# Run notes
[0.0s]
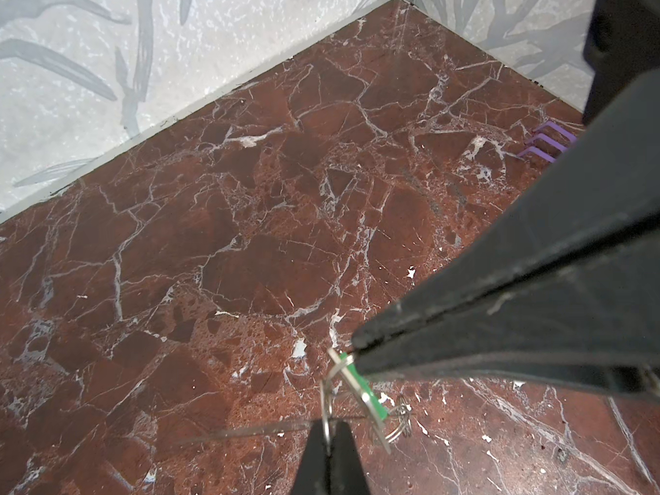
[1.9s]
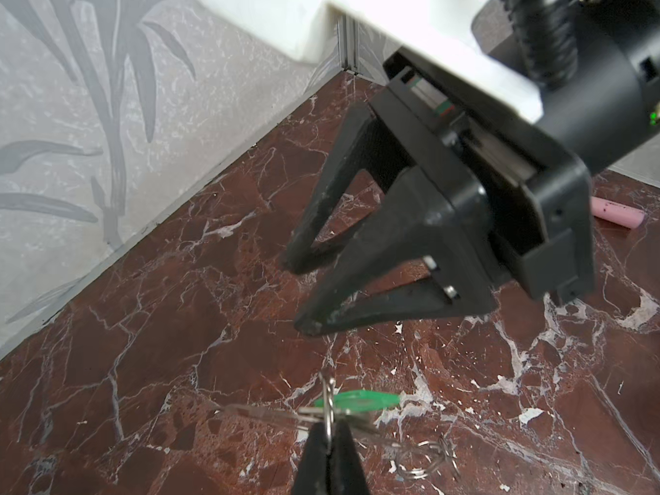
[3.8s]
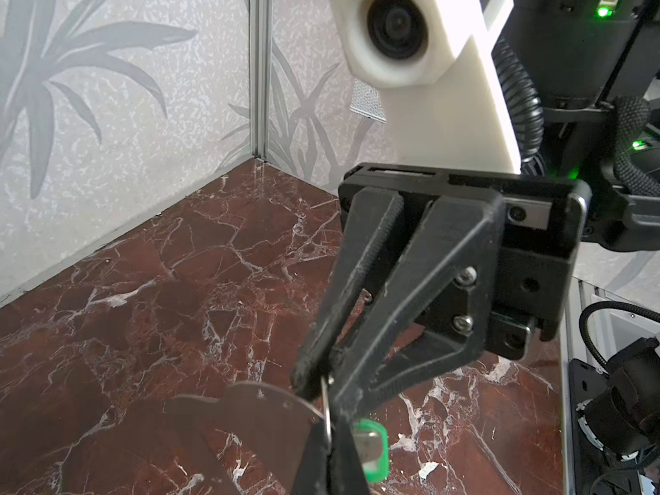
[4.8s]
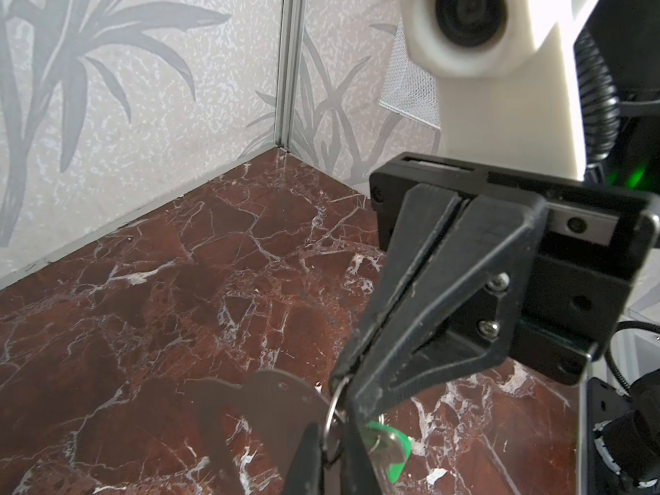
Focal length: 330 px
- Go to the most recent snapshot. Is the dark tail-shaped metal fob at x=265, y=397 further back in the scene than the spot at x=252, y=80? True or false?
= False
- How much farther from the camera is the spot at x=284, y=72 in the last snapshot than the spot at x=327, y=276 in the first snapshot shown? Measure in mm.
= 351
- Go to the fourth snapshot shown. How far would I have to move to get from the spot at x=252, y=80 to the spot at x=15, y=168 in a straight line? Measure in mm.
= 433
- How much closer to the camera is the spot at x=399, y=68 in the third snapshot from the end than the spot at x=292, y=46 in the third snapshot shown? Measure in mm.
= 554
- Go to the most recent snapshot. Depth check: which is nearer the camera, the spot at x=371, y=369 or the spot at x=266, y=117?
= spot at x=371, y=369
